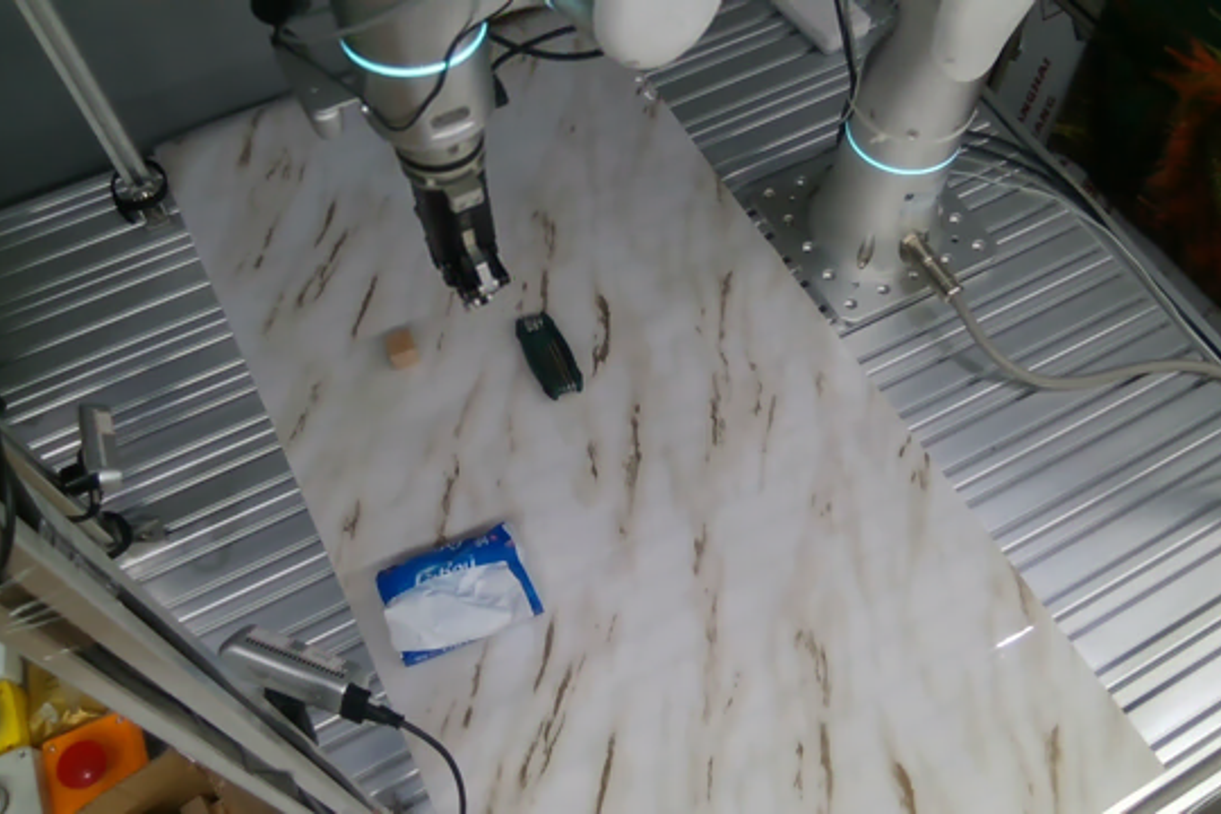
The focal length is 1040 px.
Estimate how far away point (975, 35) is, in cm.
92.1
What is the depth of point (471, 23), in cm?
69.6
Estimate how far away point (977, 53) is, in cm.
95.1
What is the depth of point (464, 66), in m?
0.714
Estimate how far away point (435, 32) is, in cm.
67.7
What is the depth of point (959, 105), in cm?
101.5
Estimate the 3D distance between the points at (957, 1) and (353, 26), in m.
0.510
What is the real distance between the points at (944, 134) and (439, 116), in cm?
54.8
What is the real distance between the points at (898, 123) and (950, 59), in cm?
9.6
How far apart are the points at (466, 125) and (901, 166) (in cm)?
51.6
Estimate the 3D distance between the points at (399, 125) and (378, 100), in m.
0.022
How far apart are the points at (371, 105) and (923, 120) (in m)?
0.553
